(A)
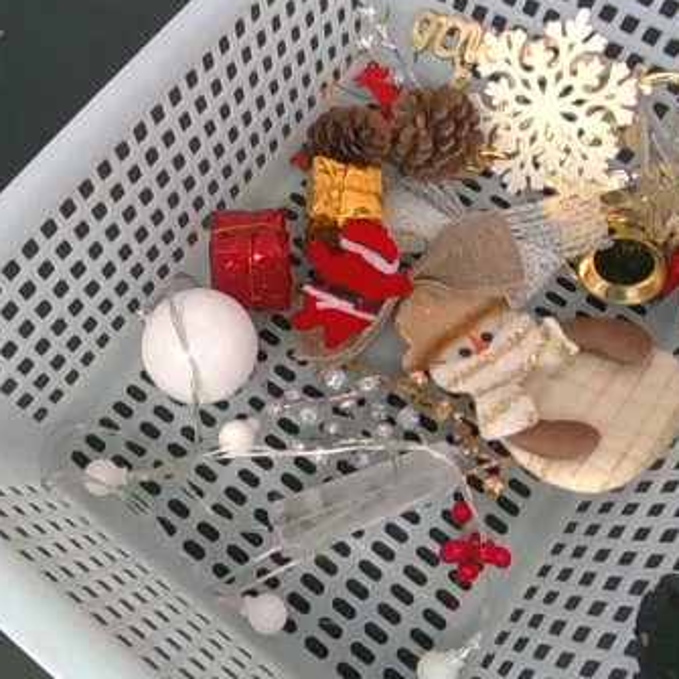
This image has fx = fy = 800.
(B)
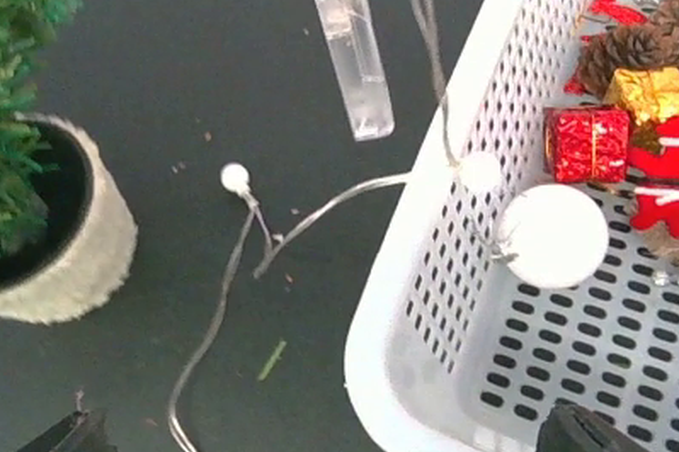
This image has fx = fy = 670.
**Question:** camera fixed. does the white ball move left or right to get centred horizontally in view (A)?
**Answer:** right

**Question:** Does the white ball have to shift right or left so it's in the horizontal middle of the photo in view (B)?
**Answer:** left

